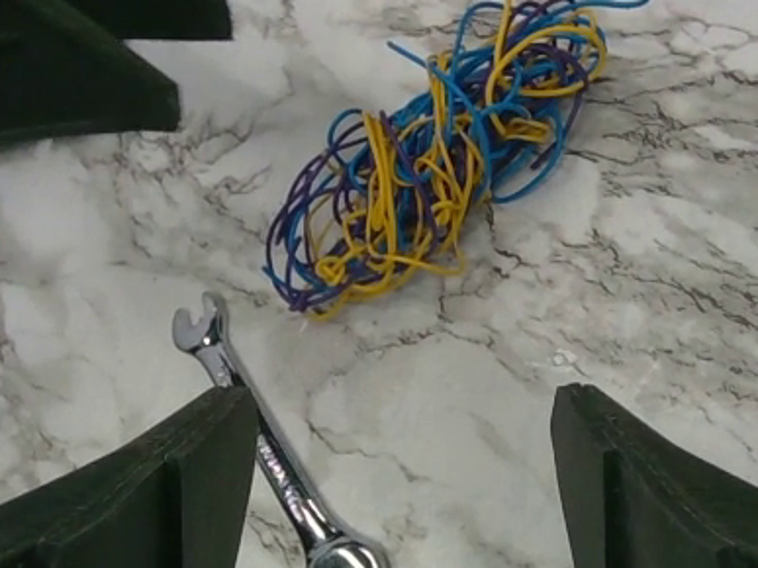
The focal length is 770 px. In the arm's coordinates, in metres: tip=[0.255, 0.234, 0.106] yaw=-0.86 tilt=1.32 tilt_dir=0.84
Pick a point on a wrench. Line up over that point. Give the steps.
Wrench: pixel (339, 553)
Going straight down, the gripper lands at: (556, 481)
Offset right in the picture ≈ -0.072 m
Offset up in the picture ≈ -0.017 m
Picture right, in the arm's axes = (cos(yaw), sin(yaw)) = (cos(-0.86), sin(-0.86)) = (0.652, -0.758)
Picture up, in the arm's axes = (-sin(yaw), cos(yaw)) = (0.758, 0.652)
Move = offset right × picture right + offset up × picture up = -0.072 × (0.652, -0.758) + (-0.017) × (0.758, 0.652) = (-0.060, 0.043) m
New position = tip + move = (0.255, 0.234) + (-0.060, 0.043) = (0.195, 0.277) m
Length of the move = √((-0.060)² + 0.043²) = 0.074 m
Lined up already (within 0.02 m)? 0.074 ≥ 0.02, so no
